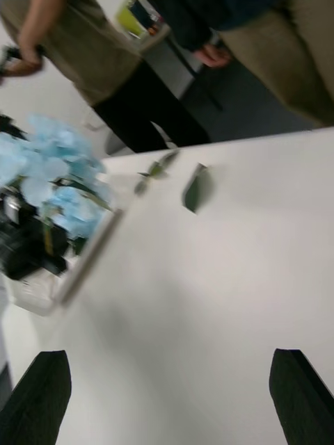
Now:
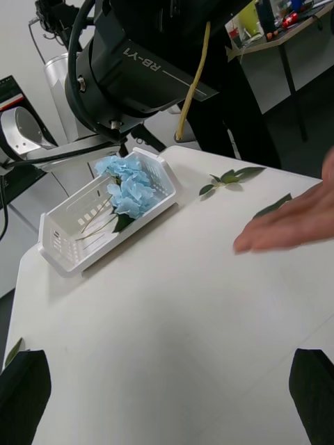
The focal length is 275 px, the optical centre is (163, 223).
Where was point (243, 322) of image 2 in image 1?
[199, 281]
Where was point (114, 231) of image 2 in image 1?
[73, 256]
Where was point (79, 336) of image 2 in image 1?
[77, 358]
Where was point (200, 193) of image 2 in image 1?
[135, 192]
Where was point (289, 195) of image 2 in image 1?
[200, 165]
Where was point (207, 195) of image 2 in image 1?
[142, 192]
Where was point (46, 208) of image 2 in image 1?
hidden
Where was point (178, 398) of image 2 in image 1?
[169, 363]
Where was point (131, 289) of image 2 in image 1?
[107, 298]
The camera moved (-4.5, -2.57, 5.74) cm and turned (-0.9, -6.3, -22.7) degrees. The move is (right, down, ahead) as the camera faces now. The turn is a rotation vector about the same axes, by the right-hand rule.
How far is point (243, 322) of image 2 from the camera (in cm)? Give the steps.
In image 1: (199, 281)
Lens distortion: small
Corrected for the turn = (199, 281) rotated by (0.9, 6.3, 22.7) degrees = (204, 293)
Disparity in x = 204 - 243 = -39 px
Pixels from centre = 204 - 163 = 41 px
Depth = (focal length * move right - pixels from centre * move ahead) / disparity = (275 * (-4.5) - 41 * 5.74) / (-39) = (-1237.5 - 235.34) / (-39) = -1472.84 / (-39) = 37.8 cm
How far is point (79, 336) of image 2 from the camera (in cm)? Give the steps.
In image 1: (77, 358)
Lens distortion: small
Corrected for the turn = (77, 358) rotated by (0.9, 6.3, 22.7) degrees = (67, 312)
Disparity in y = 312 - 336 = -24 px
Pixels from centre = 312 - 223 = 89 px
Depth = (focal length * move down - pixels from centre * move ahead) / disparity = (275 * (-2.57) - 89 * 5.74) / (-24) = (-706.75 - 510.86) / (-24) = -1217.61 / (-24) = 50.7 cm
